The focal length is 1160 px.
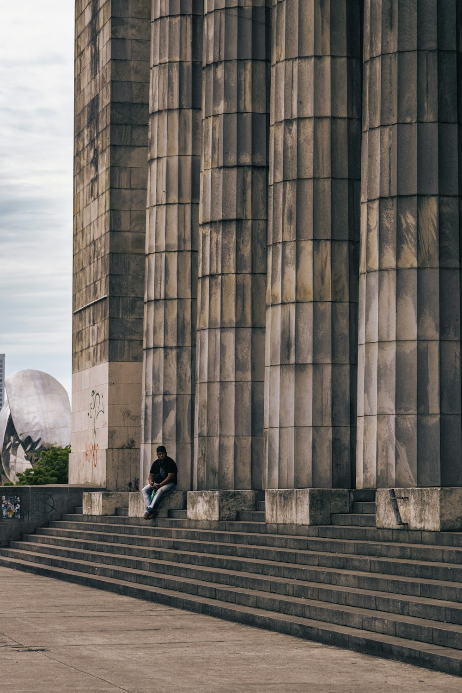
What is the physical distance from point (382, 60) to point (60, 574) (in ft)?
41.7

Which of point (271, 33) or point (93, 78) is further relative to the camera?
point (93, 78)

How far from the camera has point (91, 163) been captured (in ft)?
129

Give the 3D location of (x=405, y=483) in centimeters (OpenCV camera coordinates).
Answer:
(274, 214, 1820)

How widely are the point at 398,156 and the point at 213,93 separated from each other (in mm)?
7801

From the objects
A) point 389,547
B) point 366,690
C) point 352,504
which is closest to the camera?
point 366,690

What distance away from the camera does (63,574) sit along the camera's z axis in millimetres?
24562

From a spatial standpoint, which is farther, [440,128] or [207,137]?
[207,137]

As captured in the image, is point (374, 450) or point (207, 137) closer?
point (374, 450)

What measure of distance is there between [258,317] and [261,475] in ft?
11.1

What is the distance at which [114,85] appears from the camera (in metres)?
37.1

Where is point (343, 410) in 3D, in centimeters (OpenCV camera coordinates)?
(211, 119, 2167)

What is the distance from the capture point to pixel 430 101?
18734mm

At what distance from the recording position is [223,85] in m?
25.3

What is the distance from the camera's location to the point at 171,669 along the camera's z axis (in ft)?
39.5

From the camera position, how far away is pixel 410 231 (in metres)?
18.5

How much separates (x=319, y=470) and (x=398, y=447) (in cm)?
338

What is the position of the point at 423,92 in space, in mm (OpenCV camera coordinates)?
(3125, -4121, 18781)

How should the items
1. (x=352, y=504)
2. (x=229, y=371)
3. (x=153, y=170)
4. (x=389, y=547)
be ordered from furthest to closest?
(x=153, y=170)
(x=229, y=371)
(x=352, y=504)
(x=389, y=547)

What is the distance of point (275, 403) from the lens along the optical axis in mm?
22172

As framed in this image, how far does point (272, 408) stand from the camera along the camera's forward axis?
73.1 feet

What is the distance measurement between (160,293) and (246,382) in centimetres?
570

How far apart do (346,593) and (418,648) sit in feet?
9.55
